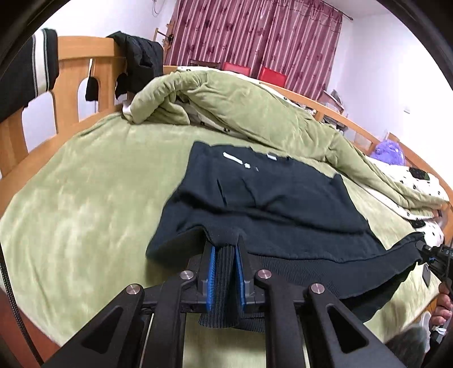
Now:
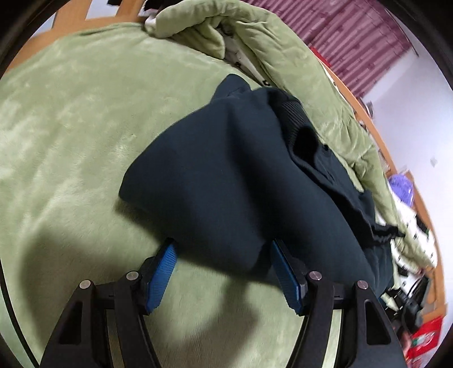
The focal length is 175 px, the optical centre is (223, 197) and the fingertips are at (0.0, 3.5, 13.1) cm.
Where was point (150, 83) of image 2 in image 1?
[149, 168]
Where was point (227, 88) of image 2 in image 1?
[195, 154]
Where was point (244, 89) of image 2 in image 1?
[205, 150]
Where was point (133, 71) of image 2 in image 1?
[134, 161]
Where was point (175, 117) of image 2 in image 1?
[171, 186]
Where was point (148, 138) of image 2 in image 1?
[161, 204]
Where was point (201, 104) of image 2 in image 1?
[182, 173]
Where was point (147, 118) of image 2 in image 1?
[156, 191]
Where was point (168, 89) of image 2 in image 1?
[161, 168]
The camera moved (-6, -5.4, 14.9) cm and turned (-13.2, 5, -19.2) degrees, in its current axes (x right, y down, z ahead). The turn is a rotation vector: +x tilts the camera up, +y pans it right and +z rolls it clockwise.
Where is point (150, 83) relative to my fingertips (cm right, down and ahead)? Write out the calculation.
In image 1: (149, 168)
Lens distortion: too large to triangulate
Depth ≈ 18.6 cm
Right of the camera ≈ -10.1 cm
Down from the camera ≈ -15.5 cm
Offset = (right, down, depth) - fingertips = (-10.1, -15.5, 18.6) - (0.0, 3.5, 13.1) = (-10.1, -19.0, 5.5) cm
Between the fingers? no
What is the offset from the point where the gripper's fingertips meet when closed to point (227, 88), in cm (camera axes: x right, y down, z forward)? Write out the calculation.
In image 1: (195, 154)
Lens distortion: too large to triangulate
Depth ≈ 25.5 cm
Right of the camera ≈ 0.6 cm
Down from the camera ≈ -18.5 cm
Offset = (right, down, depth) - fingertips = (0.6, -18.5, 25.5) - (0.0, 3.5, 13.1) = (0.6, -22.0, 12.4) cm
Between the fingers? no
